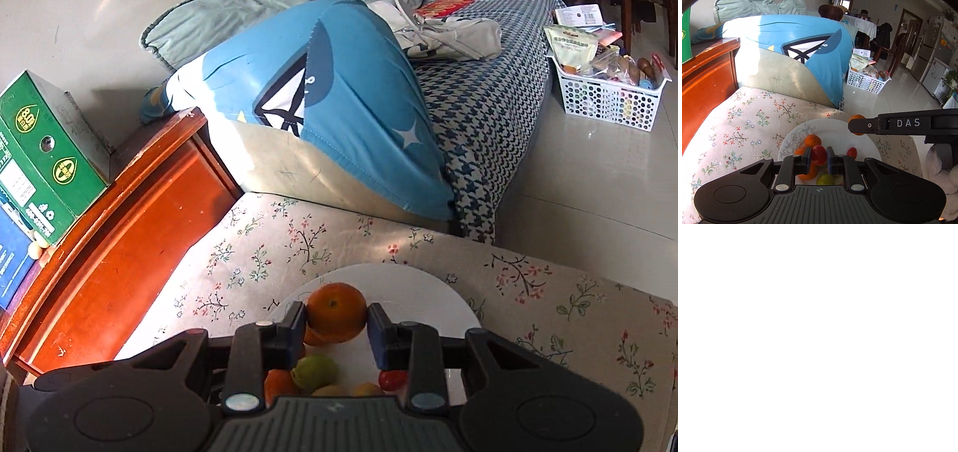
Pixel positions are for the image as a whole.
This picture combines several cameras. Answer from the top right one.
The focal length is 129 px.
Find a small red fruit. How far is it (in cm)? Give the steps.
Pixel: (819, 155)
Edges: (818, 144), (819, 166)
Apparent size = √((819 - 818)² + (166 - 144)²) = 22 px
Actual size ≈ 2.6 cm
Distance = focal length × actual size / apparent size = 129 × 2.6 / 22 = 15.2 cm
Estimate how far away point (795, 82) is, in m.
0.32
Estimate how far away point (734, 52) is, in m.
0.28
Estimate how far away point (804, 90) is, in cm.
32.7
